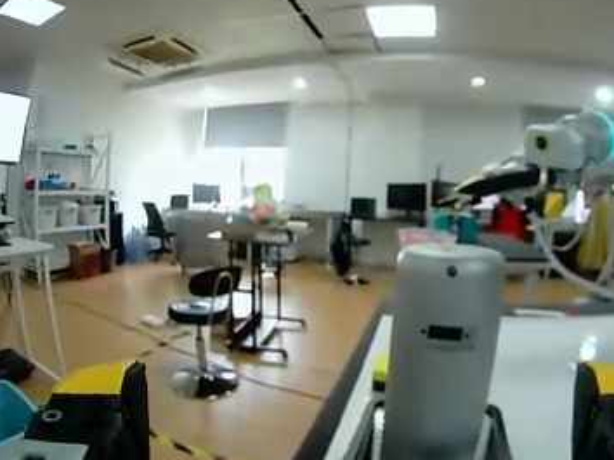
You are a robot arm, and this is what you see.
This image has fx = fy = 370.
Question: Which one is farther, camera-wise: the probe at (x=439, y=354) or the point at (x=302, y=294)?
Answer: The point at (x=302, y=294)

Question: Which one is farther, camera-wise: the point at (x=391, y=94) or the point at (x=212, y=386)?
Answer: The point at (x=391, y=94)

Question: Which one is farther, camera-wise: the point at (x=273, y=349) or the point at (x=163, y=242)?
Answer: The point at (x=163, y=242)

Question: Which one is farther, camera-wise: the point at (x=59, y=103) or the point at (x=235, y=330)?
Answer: The point at (x=59, y=103)

